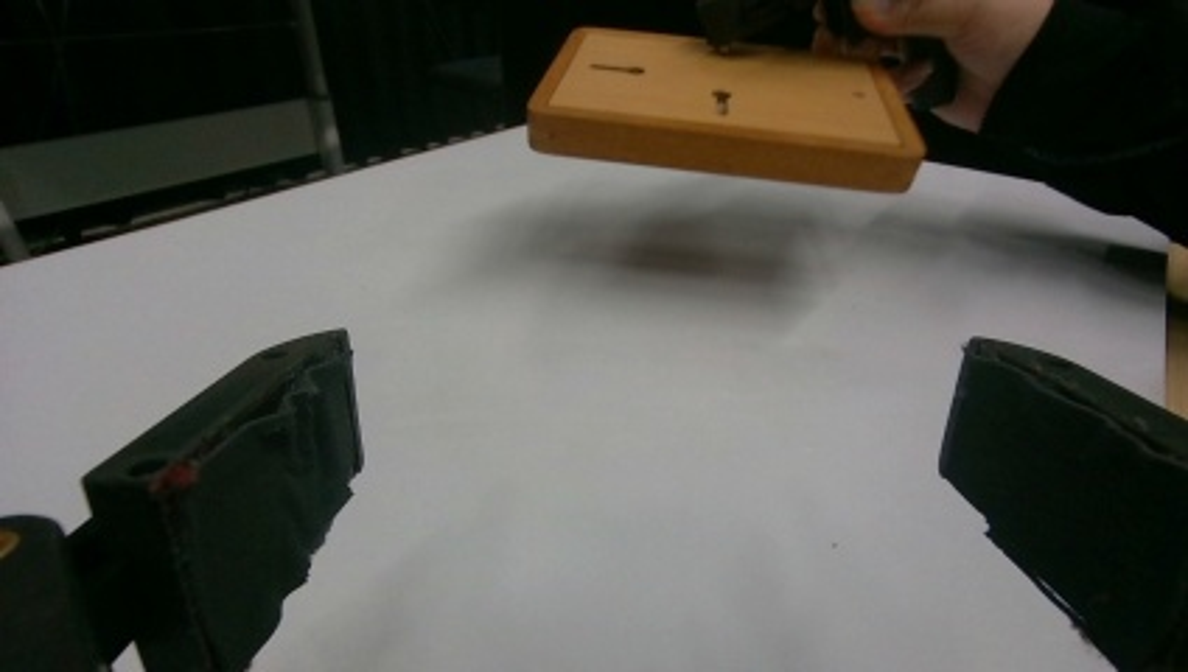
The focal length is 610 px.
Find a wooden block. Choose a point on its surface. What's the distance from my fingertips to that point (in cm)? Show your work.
Where the fingertips would meet: pixel (646, 376), depth ≈ 11.4 cm
Wooden block: pixel (811, 124), depth ≈ 26.1 cm
Ahead = object depth - fingertip depth = 26.1 - 11.4 = 14.7 cm
Right of the fingertips ≈ 8.4 cm
Down from the fingertips ≈ -9.9 cm
Straight-line distance = sqrt(ahead^2 + right^2 + down^2) = sqrt(14.7^2 + 8.4^2 + (-9.9)^2) = 19.6 cm
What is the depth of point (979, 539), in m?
0.193
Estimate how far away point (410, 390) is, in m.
0.248
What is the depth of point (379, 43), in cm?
187.5
